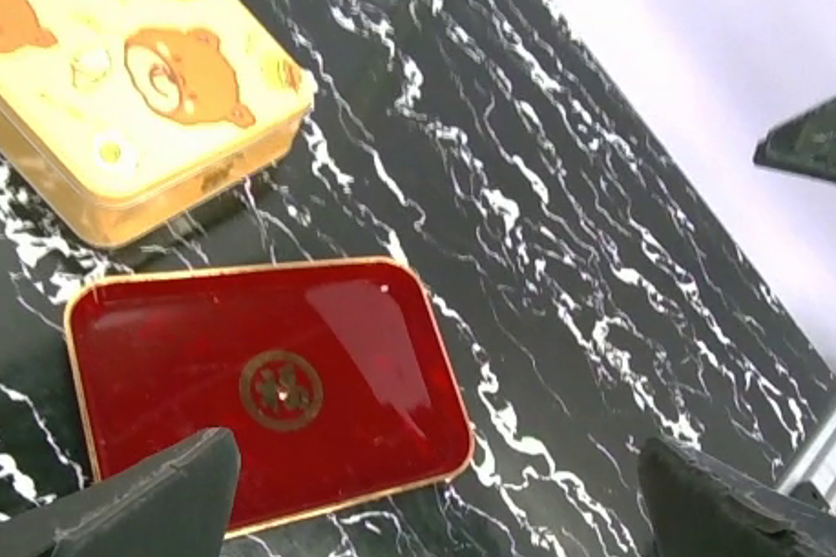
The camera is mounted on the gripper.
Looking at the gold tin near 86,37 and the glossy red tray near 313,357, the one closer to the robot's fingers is the glossy red tray.
